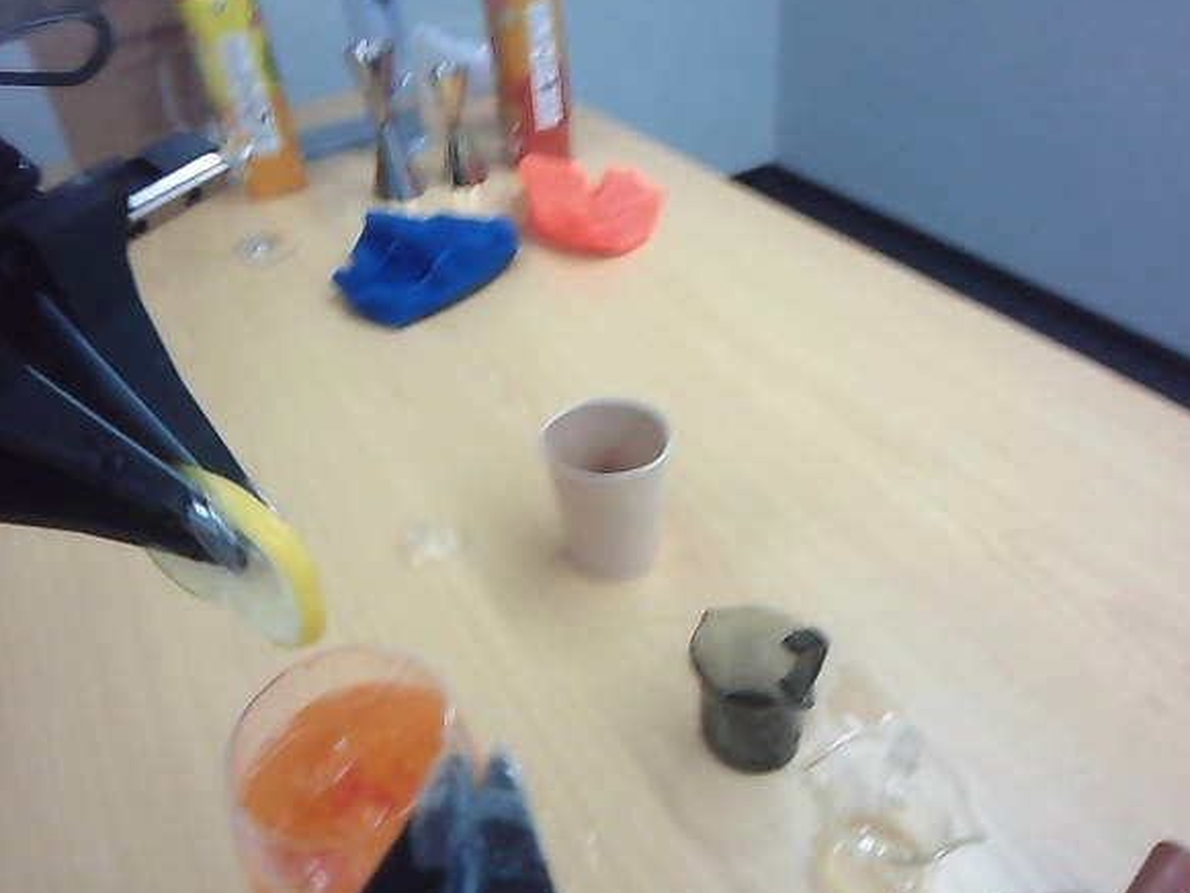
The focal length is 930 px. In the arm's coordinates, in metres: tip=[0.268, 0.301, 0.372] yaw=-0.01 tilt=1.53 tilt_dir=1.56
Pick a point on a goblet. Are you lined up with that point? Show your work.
Goblet: pixel (336, 764)
Where the gripper would land, going straight down: below the picture
Offset right in the picture ≈ -0.069 m
Offset up in the picture ≈ 0.113 m
Picture right, in the arm's axes = (cos(yaw), sin(yaw)) = (cos(-0.01), sin(-0.01)) = (1.000, -0.010)
Picture up, in the arm's axes = (-sin(yaw), cos(yaw)) = (0.010, 1.000)
Move = offset right * picture right + offset up * picture up = -0.069 * (1.000, -0.010) + 0.113 * (0.010, 1.000) = (-0.068, 0.114) m
Target = tip + move = (0.268, 0.301) + (-0.068, 0.114) = (0.200, 0.415) m
Distance to move = sqrt((-0.068)^2 + 0.114^2) = 0.133 m
Lined up (within 0.02 m)? 0.133 >= 0.02, so no
